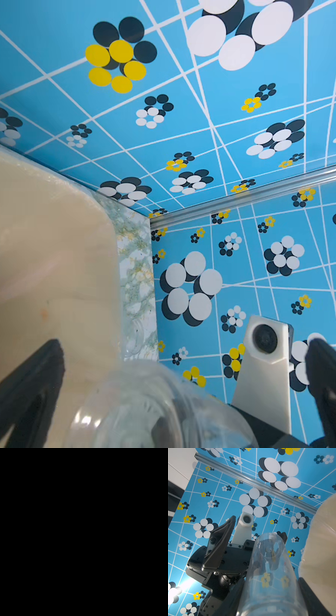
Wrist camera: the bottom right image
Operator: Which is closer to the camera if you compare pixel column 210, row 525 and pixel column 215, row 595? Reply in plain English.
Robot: Pixel column 215, row 595 is closest.
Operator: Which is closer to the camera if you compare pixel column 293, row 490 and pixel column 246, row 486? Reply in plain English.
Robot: Pixel column 293, row 490 is closest.
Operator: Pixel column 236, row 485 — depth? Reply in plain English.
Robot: It's roughly 69.5 cm from the lens.
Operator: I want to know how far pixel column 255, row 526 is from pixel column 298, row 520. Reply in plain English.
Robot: Straight line: 32.1 cm.
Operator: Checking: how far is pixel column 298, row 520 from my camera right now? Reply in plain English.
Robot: Its depth is about 66.1 cm.
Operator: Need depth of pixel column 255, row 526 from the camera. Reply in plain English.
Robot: That's 68.0 cm.
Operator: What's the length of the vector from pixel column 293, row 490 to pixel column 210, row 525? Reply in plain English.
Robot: 61.1 cm
